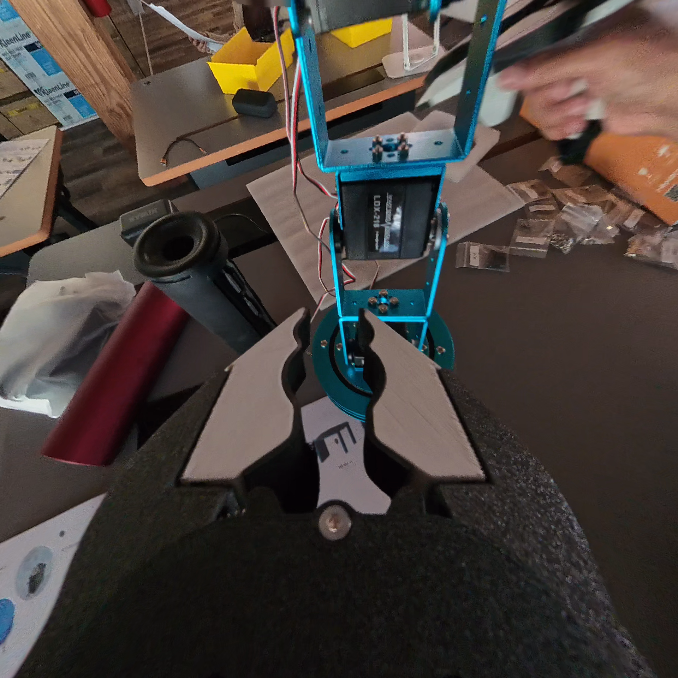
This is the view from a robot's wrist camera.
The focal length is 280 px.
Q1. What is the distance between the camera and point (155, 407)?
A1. About 0.327 metres

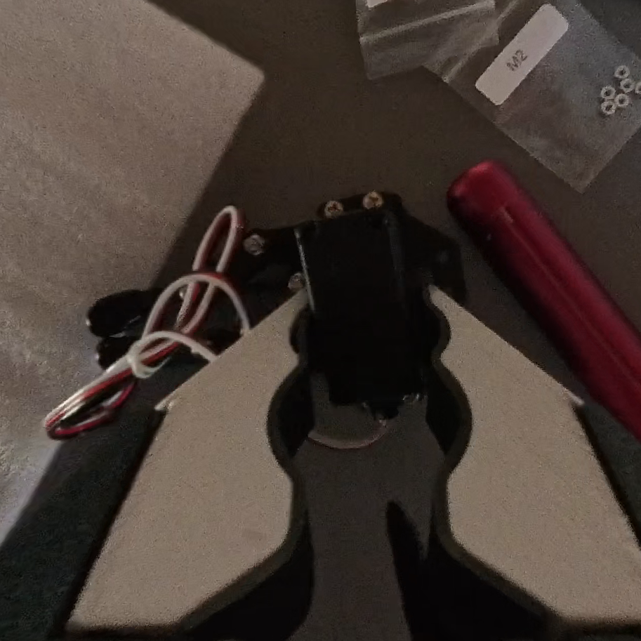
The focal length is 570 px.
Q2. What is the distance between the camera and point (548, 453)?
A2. About 0.081 metres

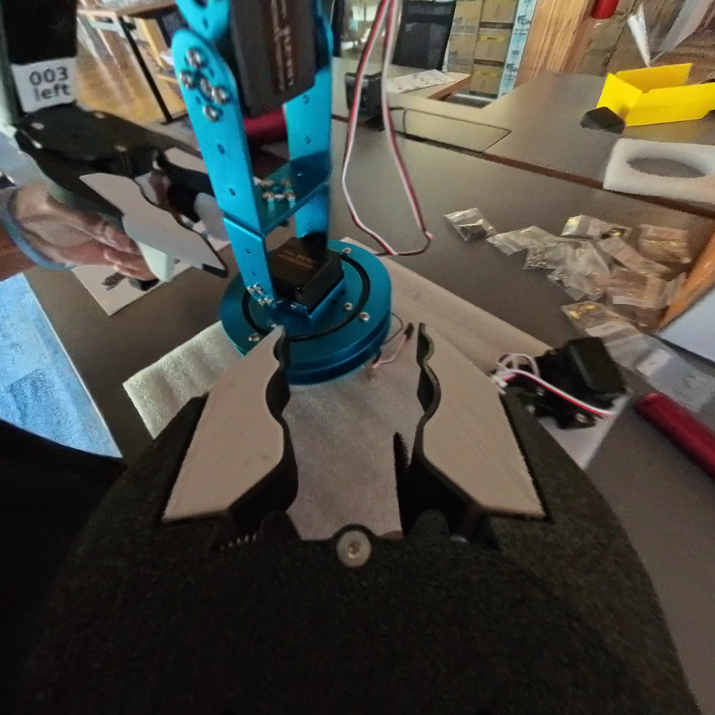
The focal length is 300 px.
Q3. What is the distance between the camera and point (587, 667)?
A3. About 0.040 metres

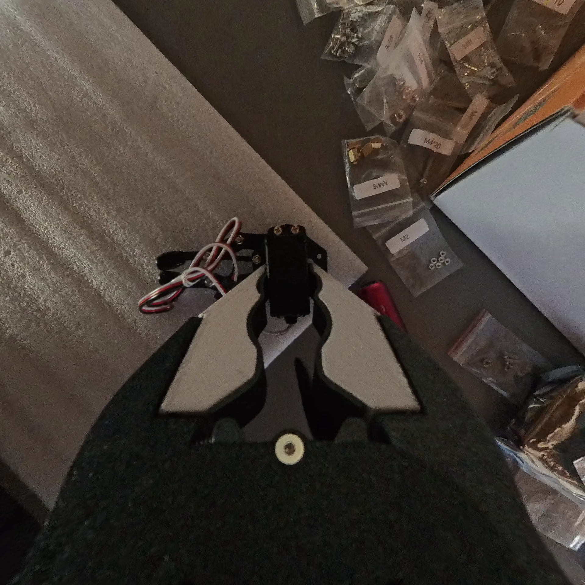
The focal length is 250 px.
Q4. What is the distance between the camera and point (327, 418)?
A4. About 0.175 metres

